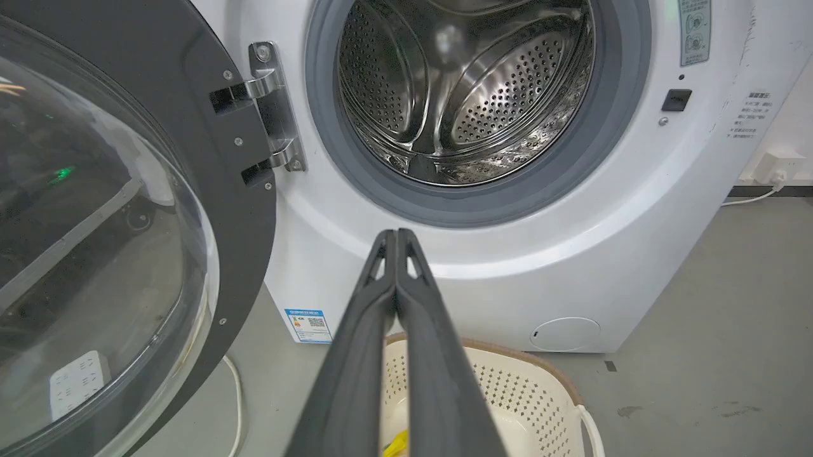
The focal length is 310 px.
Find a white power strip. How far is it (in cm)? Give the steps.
Pixel: (80, 378)
Edge pixels: (63, 366), (86, 399)
Size in pixels = sqrt((86 - 63)^2 + (399 - 366)^2) = 40 px
Actual size ≈ 3.5 cm
Depth = focal length * actual size / size in pixels = 310 * 3.5 / 40 = 27.1 cm
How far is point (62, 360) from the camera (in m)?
0.255
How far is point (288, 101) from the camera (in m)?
0.332
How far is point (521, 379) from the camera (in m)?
0.462
